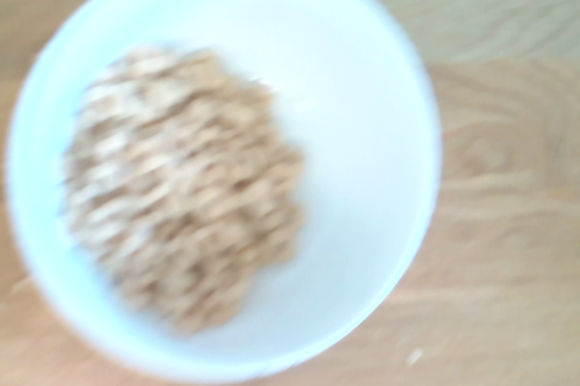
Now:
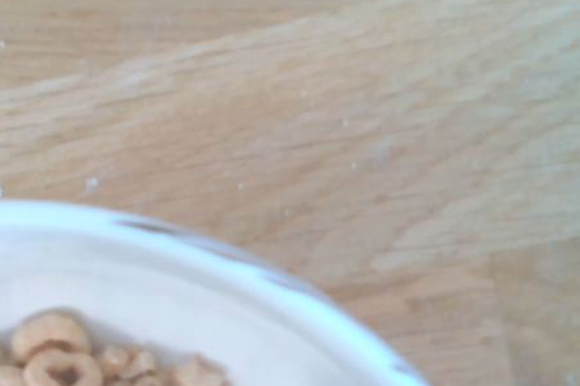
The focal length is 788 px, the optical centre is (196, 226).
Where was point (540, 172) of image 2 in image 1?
[413, 29]
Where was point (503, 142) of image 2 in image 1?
[400, 15]
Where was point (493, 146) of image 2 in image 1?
[396, 16]
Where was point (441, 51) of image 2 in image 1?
out of view
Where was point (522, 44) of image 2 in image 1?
out of view
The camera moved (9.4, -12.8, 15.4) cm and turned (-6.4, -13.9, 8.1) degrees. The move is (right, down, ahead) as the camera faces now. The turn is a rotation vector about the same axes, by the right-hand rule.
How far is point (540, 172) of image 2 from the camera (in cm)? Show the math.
Match in image 1: (413, 29)
Lens distortion: small
Corrected for the turn = (413, 29) rotated by (6.4, 13.9, -8.1) degrees = (609, -142)
Parallax in y = -142 - 172 = -314 px
Pixels from centre = -142 - 226 = -368 px
Depth = (focal length * move down - pixels from centre * move ahead) / parallax = (788 * (-12.8) - (-368) * 15.4) / (-314) = (-10086.4 - (-5667.2)) / (-314) = -4419.2 / (-314) = 14.1 cm
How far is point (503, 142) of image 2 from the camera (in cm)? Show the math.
Match in image 1: (400, 15)
Lens distortion: small
Corrected for the turn = (400, 15) rotated by (6.4, 13.9, -8.1) degrees = (591, -155)
Parallax in y = -155 - 142 = -297 px
Pixels from centre = -155 - 226 = -381 px
Depth = (focal length * move down - pixels from centre * move ahead) / parallax = (788 * (-12.8) - (-381) * 15.4) / (-297) = (-10086.4 - (-5867.4)) / (-297) = -4219 / (-297) = 14.2 cm
